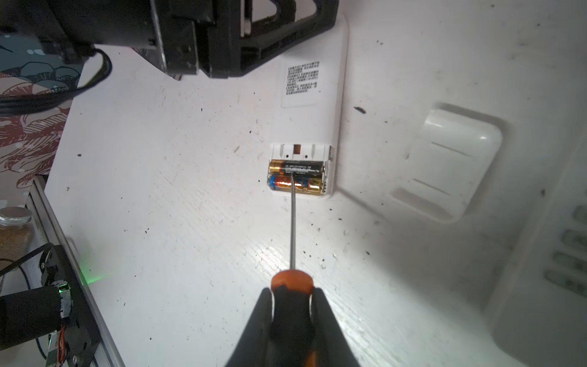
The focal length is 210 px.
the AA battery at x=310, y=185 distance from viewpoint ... 14.6 cm.
